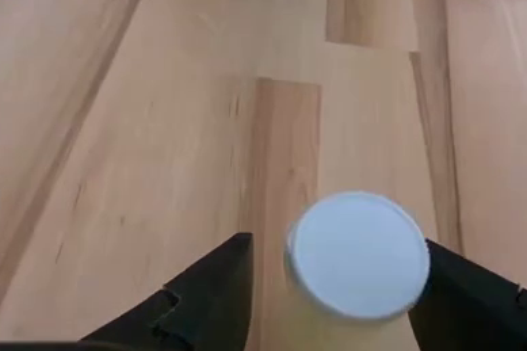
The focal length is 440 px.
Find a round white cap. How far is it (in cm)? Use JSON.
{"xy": [358, 255], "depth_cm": 8.2}
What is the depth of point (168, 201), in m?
0.155
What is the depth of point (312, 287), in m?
0.078
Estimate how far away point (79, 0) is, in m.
0.213
